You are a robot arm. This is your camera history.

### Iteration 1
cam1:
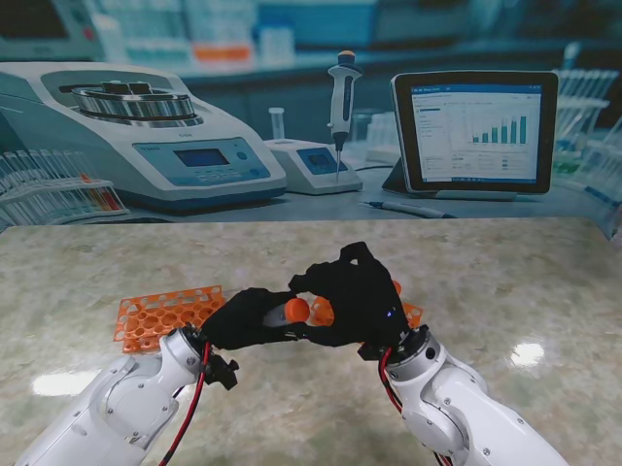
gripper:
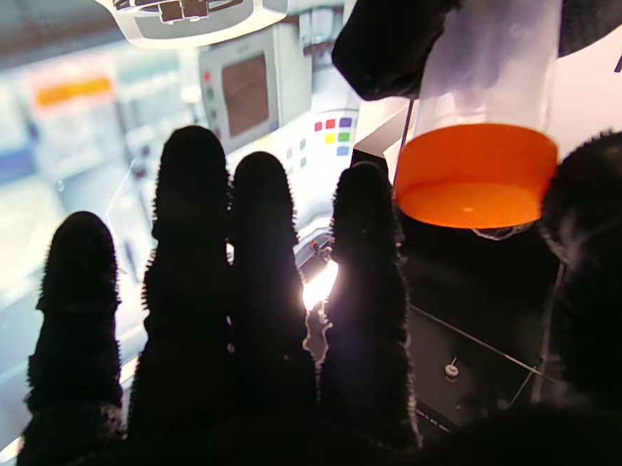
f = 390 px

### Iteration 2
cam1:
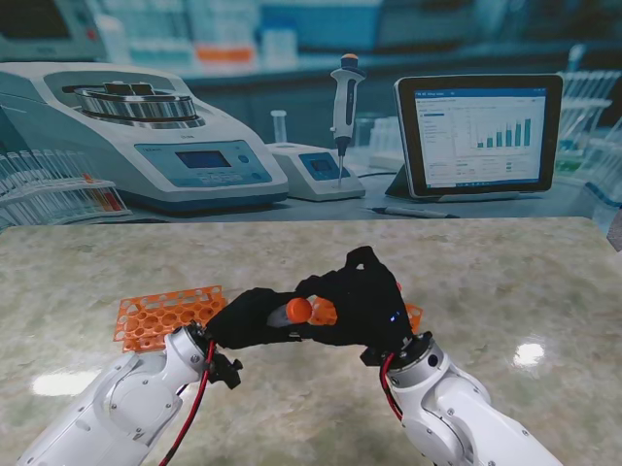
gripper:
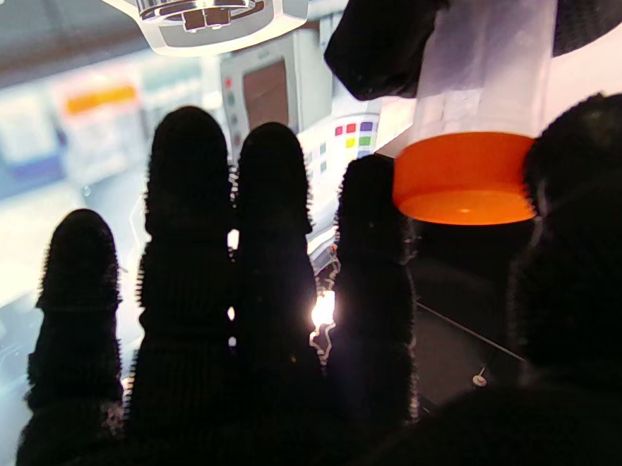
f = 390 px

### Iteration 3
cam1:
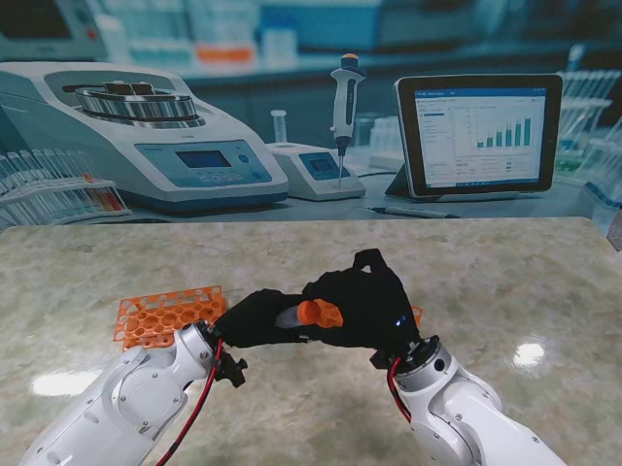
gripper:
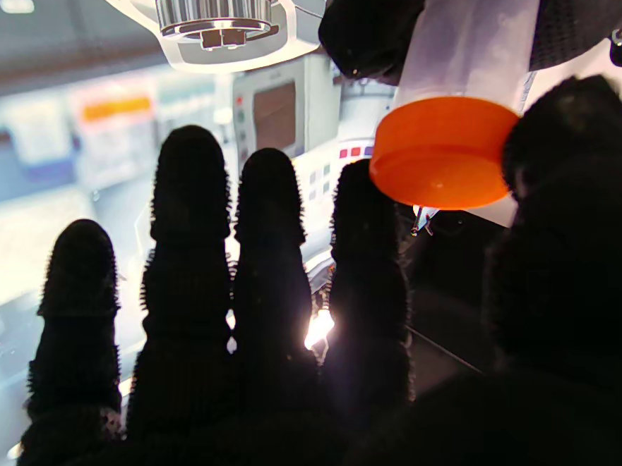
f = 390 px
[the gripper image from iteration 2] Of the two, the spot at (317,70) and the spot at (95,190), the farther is the spot at (317,70).
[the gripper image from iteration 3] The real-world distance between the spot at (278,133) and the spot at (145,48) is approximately 0.43 meters.
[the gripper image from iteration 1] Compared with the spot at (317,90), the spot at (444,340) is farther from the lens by 2.26 meters.
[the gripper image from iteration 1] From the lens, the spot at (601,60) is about 2.96 meters away.
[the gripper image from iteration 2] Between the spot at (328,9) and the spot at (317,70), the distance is 0.15 meters.
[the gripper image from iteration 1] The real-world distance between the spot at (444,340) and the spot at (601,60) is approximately 2.34 meters.
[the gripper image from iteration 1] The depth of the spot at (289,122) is 1.13 meters.
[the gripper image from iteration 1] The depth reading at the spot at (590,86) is 3.04 meters.
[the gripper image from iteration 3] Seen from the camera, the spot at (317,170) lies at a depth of 1.23 meters.
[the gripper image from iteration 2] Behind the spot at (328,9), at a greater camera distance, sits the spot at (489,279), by 2.46 meters.
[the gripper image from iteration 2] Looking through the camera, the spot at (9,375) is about 0.57 meters away.
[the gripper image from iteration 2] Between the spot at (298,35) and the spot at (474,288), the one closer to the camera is the spot at (298,35).
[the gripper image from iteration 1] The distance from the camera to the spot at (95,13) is 0.53 meters.
